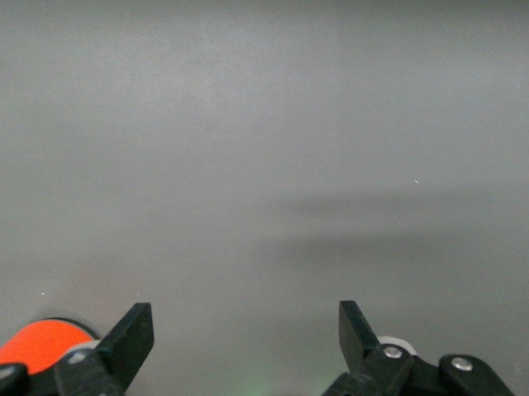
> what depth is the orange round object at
577mm
